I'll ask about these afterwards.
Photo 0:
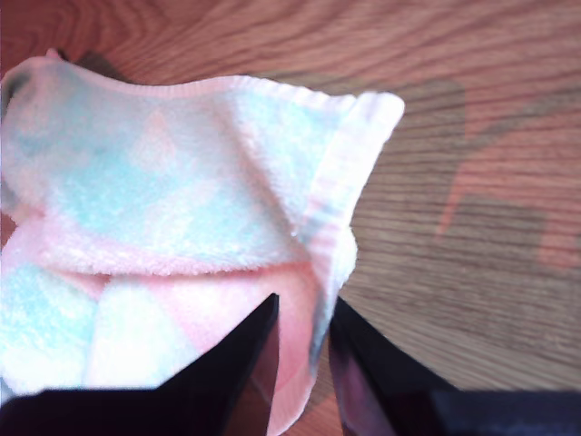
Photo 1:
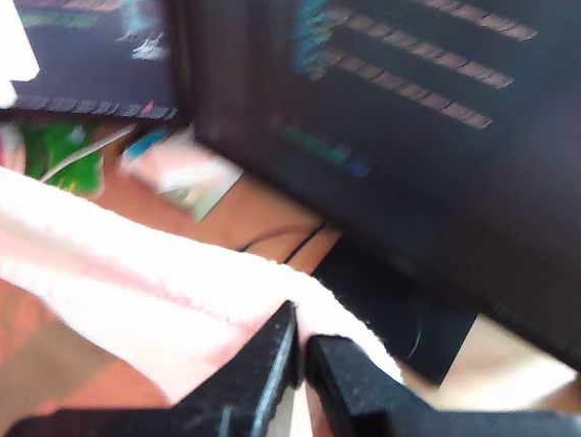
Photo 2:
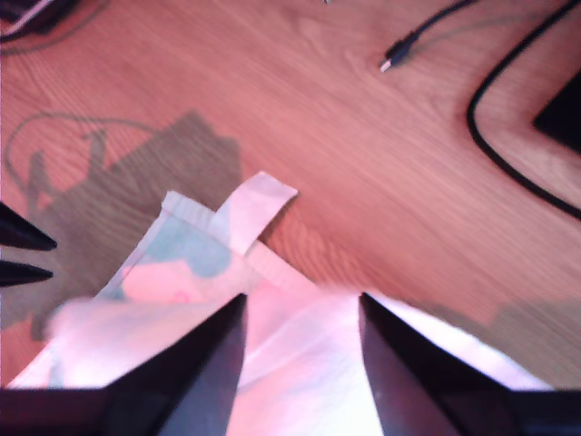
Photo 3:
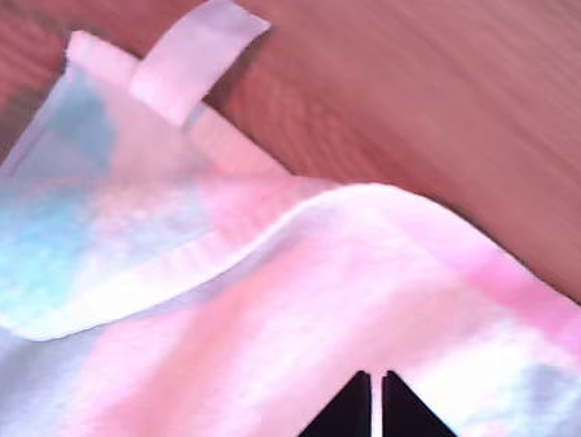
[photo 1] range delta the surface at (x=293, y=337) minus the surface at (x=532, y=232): -0.219 m
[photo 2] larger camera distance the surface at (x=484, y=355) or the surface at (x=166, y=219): The surface at (x=166, y=219)
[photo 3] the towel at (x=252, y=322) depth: 0.213 m
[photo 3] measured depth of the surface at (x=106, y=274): 0.220 m
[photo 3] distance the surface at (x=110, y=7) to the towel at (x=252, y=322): 0.143 m
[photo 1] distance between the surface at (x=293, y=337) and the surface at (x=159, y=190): 0.496 m
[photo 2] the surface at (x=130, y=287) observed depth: 0.235 m
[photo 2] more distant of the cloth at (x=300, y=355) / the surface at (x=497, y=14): The surface at (x=497, y=14)
